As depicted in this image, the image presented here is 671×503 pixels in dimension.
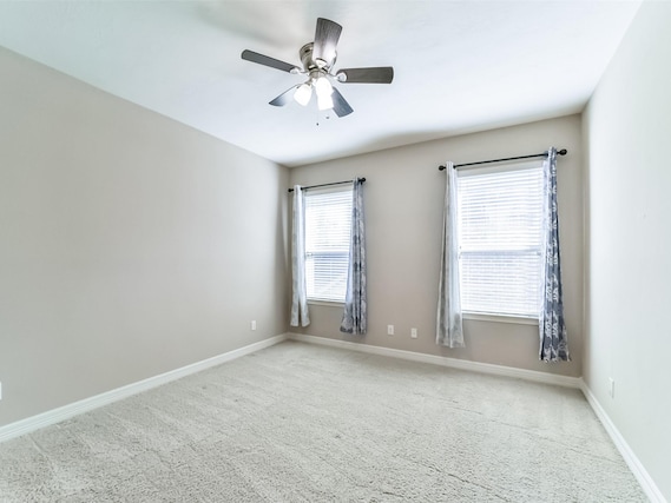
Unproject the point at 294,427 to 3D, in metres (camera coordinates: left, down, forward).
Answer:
(0.30, 1.29, 2.24)

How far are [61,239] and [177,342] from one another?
1403mm

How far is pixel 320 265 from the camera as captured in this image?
14.7ft

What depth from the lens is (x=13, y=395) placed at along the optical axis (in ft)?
6.80

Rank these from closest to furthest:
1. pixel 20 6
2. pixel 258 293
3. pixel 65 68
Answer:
pixel 20 6, pixel 65 68, pixel 258 293

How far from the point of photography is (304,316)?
4.42m

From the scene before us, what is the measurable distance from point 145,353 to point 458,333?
3.18 m

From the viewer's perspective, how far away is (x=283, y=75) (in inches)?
92.2

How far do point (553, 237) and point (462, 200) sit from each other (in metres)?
0.95

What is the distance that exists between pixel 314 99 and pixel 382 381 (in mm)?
2773

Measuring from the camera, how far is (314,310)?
4491 millimetres

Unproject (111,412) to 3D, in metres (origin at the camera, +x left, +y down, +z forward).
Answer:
(1.78, 1.29, 2.40)

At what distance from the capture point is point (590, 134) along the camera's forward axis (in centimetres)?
273

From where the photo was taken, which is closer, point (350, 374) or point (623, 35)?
point (623, 35)

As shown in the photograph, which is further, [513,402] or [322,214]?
[322,214]

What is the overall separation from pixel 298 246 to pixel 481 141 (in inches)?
105

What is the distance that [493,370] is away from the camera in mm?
3315

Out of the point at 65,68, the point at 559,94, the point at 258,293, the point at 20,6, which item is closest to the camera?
the point at 20,6

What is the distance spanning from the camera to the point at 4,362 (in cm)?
204

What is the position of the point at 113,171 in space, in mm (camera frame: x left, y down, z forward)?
(1939, -699, 2644)

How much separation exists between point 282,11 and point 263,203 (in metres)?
2.73

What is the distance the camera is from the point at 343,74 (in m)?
1.91

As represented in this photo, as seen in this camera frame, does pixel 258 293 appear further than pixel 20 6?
Yes
